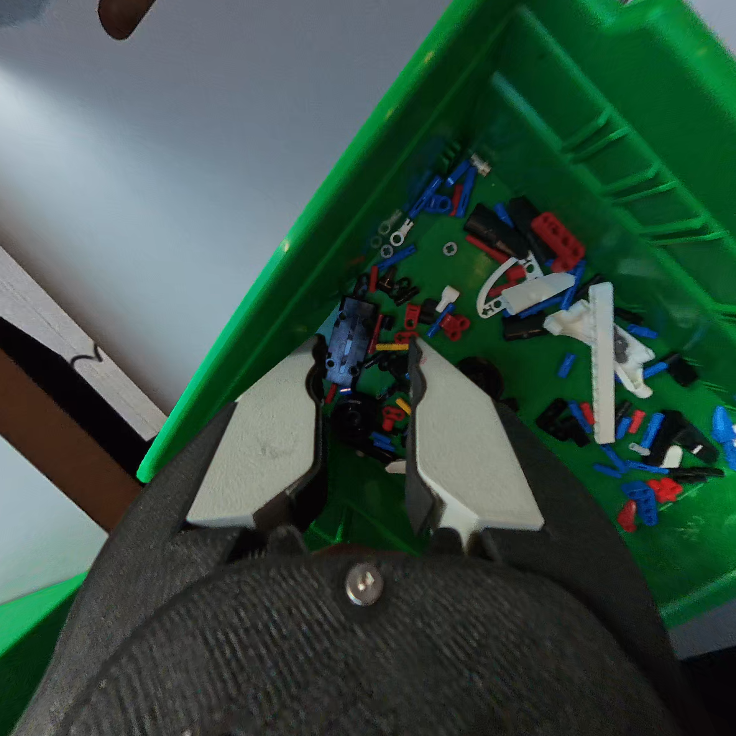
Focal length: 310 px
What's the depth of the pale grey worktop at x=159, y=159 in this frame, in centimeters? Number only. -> 18.3
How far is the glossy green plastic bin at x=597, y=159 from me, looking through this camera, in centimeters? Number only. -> 11.2
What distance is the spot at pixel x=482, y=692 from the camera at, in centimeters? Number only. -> 4.0
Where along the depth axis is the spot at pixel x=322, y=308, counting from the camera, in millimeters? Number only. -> 170
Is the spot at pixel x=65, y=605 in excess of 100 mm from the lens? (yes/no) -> Yes
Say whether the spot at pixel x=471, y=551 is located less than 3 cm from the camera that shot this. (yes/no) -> No
